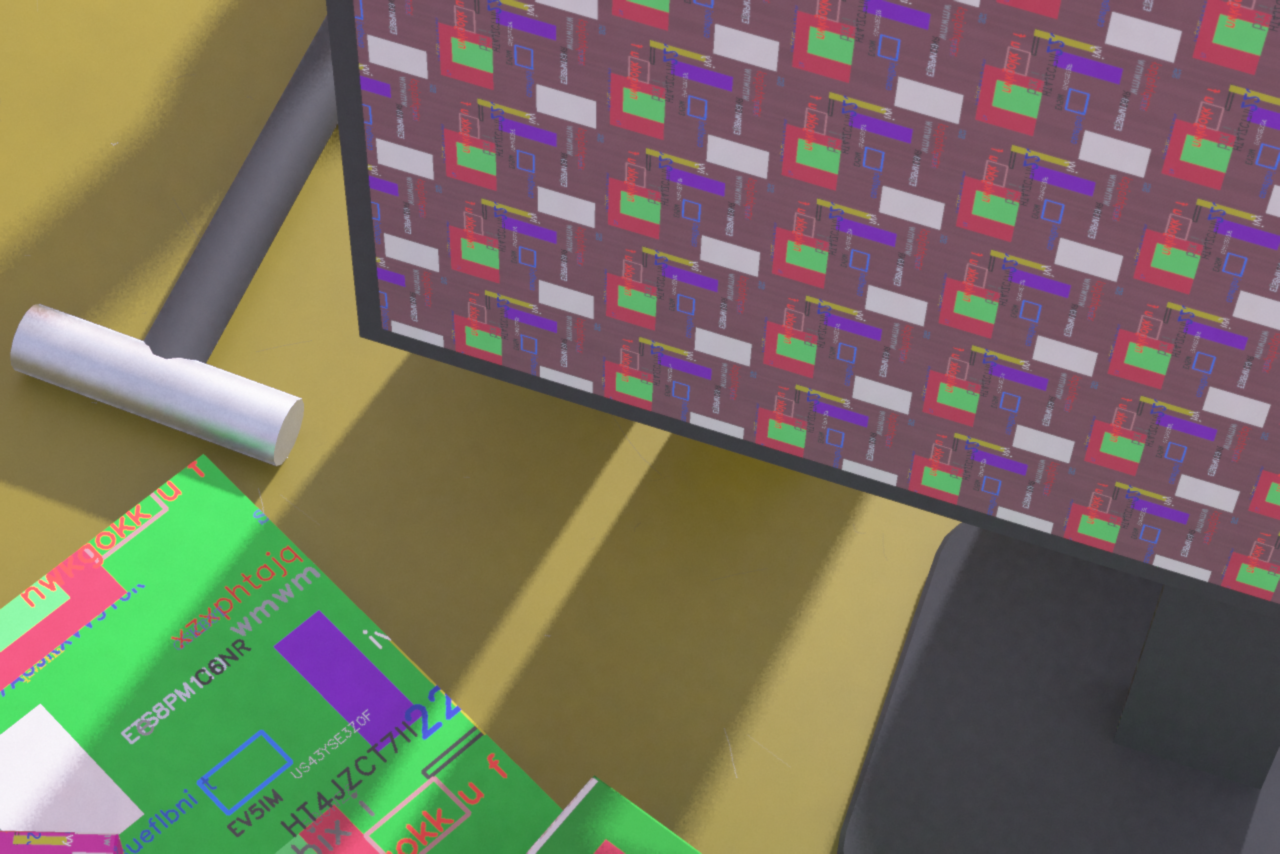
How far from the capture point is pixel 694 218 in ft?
3.296

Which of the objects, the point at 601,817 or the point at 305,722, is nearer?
the point at 601,817

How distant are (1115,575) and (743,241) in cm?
30.7

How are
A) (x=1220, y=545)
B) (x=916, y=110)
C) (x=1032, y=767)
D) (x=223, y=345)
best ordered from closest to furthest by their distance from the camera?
1. (x=916, y=110)
2. (x=1220, y=545)
3. (x=1032, y=767)
4. (x=223, y=345)

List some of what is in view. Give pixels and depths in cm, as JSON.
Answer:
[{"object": "hammer", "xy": [204, 297], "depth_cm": 128.9}]

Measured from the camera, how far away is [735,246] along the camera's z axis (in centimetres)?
101.0

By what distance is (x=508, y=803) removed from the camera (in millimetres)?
1200

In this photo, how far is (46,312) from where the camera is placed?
128.5cm

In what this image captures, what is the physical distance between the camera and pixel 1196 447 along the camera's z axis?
40.06 inches

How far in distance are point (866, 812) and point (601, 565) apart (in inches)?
5.55

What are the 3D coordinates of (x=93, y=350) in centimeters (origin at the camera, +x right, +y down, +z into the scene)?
(-20.6, -2.9, 127.4)

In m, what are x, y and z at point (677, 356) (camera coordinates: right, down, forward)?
(0.012, -0.022, 1.075)

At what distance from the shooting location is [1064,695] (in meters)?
1.228

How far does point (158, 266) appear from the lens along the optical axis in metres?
1.325

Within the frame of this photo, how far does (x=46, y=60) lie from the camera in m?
1.374

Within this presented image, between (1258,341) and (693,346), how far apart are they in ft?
0.626

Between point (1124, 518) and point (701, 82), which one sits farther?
point (1124, 518)

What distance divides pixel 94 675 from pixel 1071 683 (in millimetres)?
354
